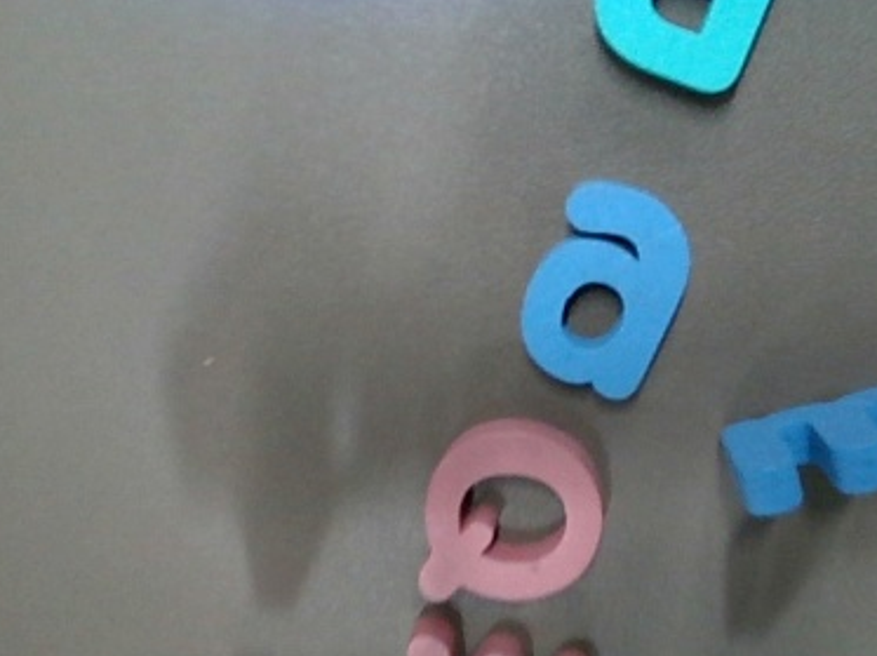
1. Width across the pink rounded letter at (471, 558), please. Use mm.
Approx. 31 mm
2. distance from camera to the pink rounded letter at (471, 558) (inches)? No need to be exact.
Approx. 6 in
